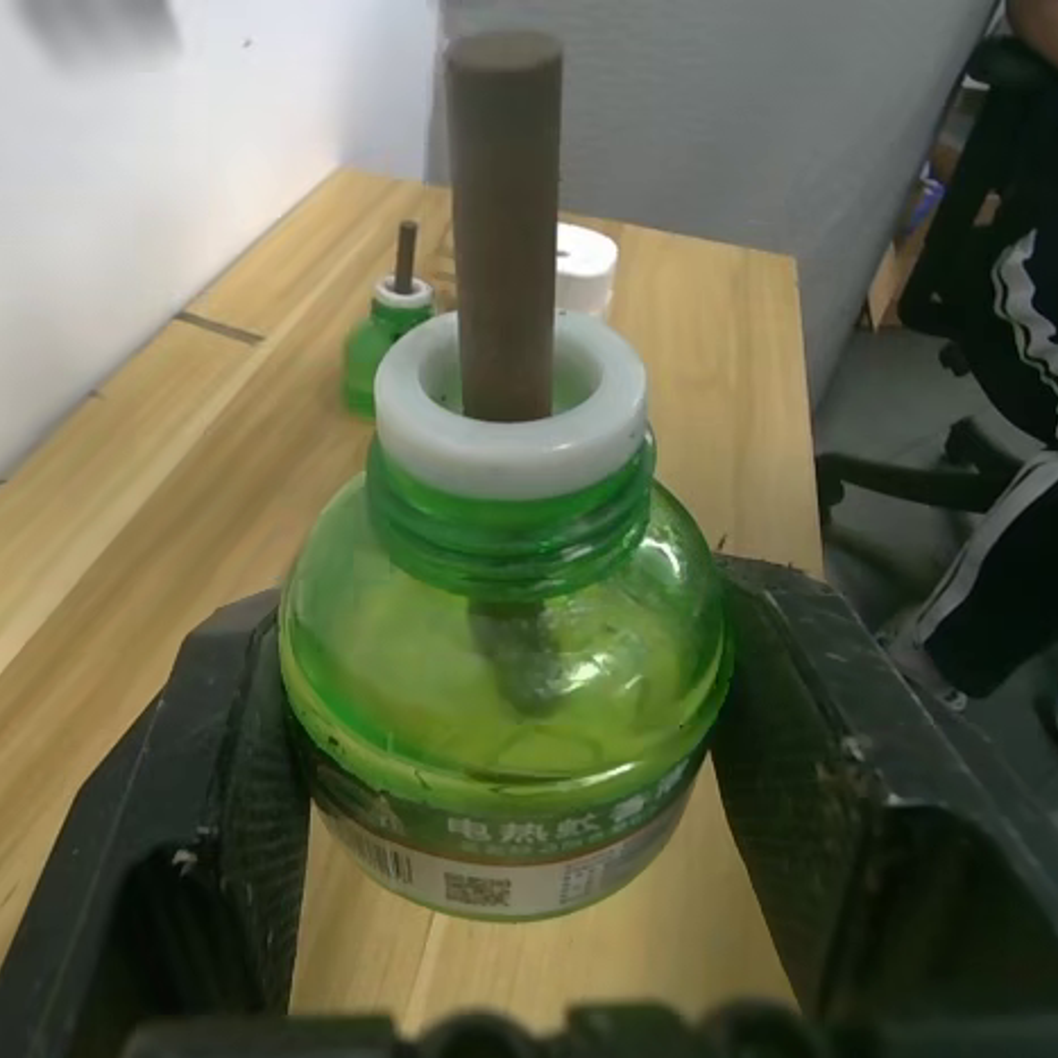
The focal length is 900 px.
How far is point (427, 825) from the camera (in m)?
0.074
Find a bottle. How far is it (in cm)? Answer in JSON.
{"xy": [508, 646], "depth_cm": 7.0}
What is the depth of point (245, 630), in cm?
8.1
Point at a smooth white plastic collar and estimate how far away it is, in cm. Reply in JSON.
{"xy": [558, 454], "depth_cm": 6.3}
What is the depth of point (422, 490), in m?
0.067
